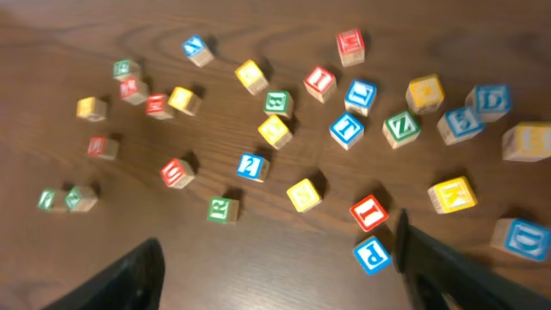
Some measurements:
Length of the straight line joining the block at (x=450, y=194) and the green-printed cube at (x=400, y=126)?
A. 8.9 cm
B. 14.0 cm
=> A.
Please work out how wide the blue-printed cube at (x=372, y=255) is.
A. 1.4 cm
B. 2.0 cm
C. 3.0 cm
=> C.
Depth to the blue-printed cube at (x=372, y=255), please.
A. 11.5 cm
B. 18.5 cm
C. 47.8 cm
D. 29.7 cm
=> D.
